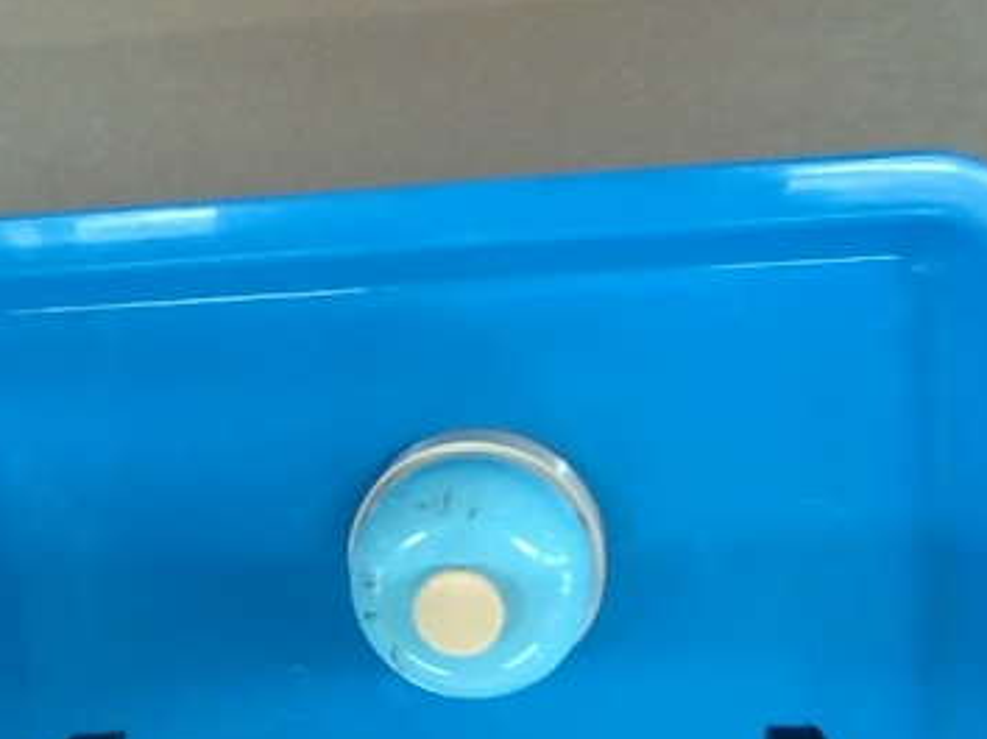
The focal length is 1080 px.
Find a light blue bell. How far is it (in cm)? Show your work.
Pixel: (475, 564)
Edges: (476, 433), (476, 698)
Apparent size = 698 - 433 = 265 px
Real size ≈ 6.2 cm
Distance from the camera = focal length * real size / apparent size = 1080 * 6.2 / 265 = 25.3 cm
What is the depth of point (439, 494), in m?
0.24
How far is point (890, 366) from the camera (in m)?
0.26
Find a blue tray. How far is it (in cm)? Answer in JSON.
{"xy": [375, 216], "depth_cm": 23.7}
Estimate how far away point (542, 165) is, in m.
0.27
